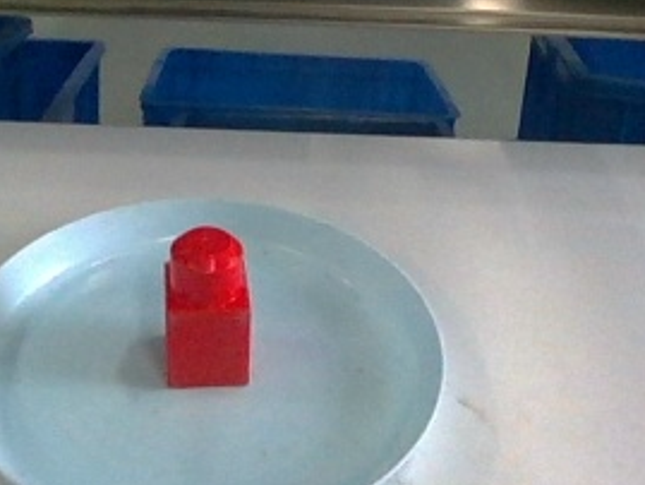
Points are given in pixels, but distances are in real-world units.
<question>What's the spatial distance between the spot at pixel (22, 202) and the spot at pixel (555, 438)?</question>
<answer>Around 266 mm, point to point.</answer>
<question>What's the distance from my viewpoint to the spot at pixel (555, 438)?</question>
<answer>It's 366 mm away.</answer>
<question>Please verify whether the lens is less than 200 mm from the spot at pixel (22, 202). Yes or no?</question>
<answer>No</answer>
<question>Say how much deeper the spot at pixel (622, 8) sits than the spot at pixel (509, 442).</question>
<answer>The spot at pixel (622, 8) is farther by 120 mm.</answer>
<question>The spot at pixel (111, 423) closer than the spot at pixel (545, 246)? Yes or no?</question>
<answer>Yes</answer>
<question>Check: the spot at pixel (123, 445) nearer than 200 mm to camera? Yes or no?</question>
<answer>No</answer>
<question>How far off is the spot at pixel (111, 423) from the spot at pixel (123, 445)?</question>
<answer>Close to 11 mm.</answer>
